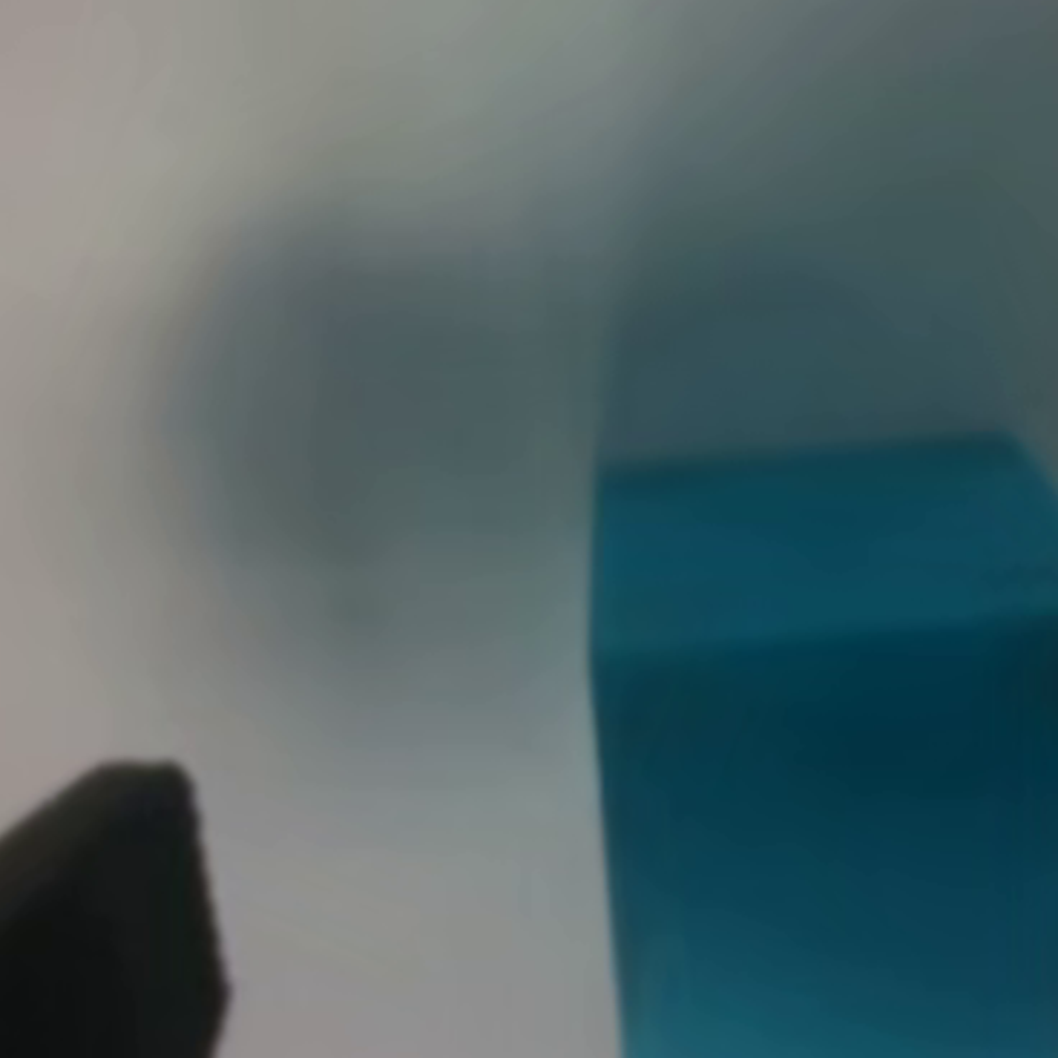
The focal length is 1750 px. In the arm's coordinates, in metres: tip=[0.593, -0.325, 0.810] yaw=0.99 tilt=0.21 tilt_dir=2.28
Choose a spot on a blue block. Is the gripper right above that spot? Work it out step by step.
Blue block: at (866, 656)
Where the gripper would land: (821, 790)
Error right in the image ≈ 0.003 m
Error up in the image ≈ 0.009 m
Image right, in the arm's axes = (cos(yaw), sin(yaw)) = (cos(0.99), sin(0.99)) = (0.549, 0.836)
Image up, in the arm's axes = (-sin(yaw), cos(yaw)) = (-0.836, 0.549)
Move = error right × image right + error up × image up = 0.003 × (0.549, 0.836) + 0.009 × (-0.836, 0.549) = (-0.006, 0.007) m
Target = tip + move = (0.593, -0.325) + (-0.006, 0.007) = (0.587, -0.318) m
Length of the move = √((-0.006)² + 0.007²) = 0.009 m
Lined up (within 0.02 m)? 0.009 < 0.02, so yes
